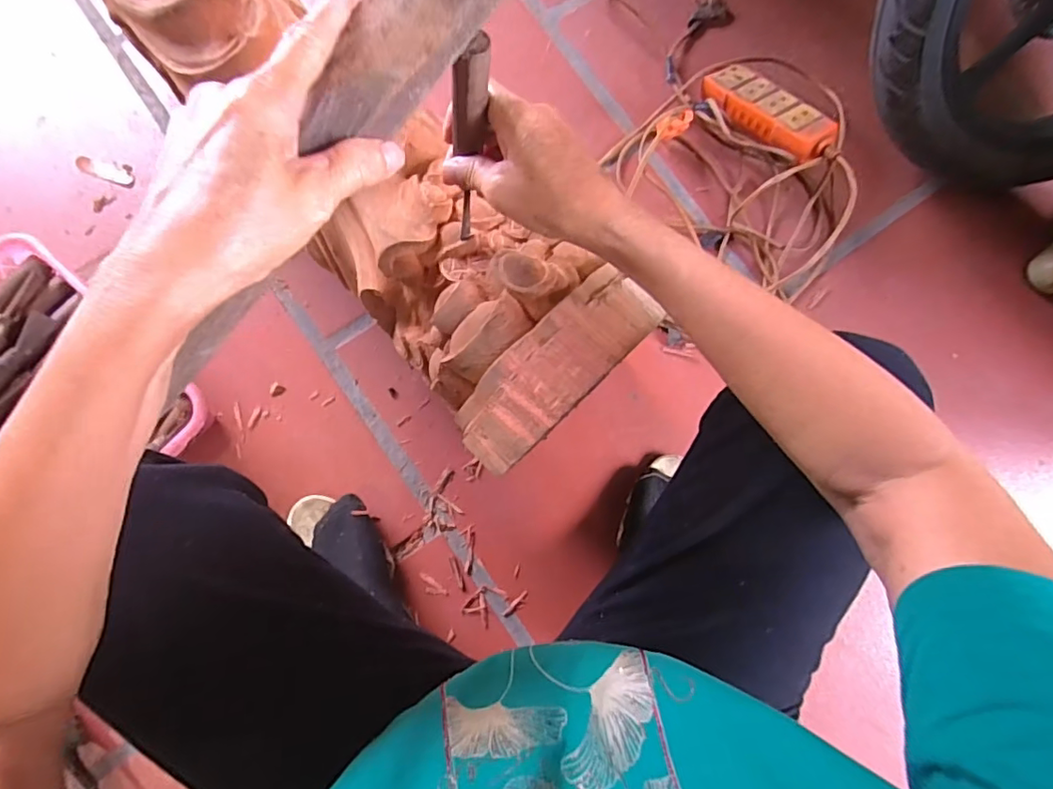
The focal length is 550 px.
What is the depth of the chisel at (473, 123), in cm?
37.1
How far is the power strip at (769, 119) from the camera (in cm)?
71.2
